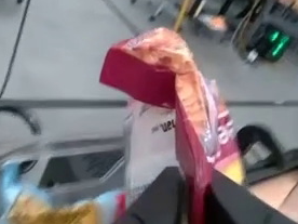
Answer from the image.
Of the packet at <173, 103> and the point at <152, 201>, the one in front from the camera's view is the point at <152, 201>.
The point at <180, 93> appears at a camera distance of 11.0 centimeters.
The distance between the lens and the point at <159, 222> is 6.9 centimeters.
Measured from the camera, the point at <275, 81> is 411.6 centimeters away.
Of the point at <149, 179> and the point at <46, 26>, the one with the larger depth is the point at <46, 26>.
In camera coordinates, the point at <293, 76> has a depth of 464.5 centimeters.
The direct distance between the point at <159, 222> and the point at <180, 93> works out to 5.0 centimeters.
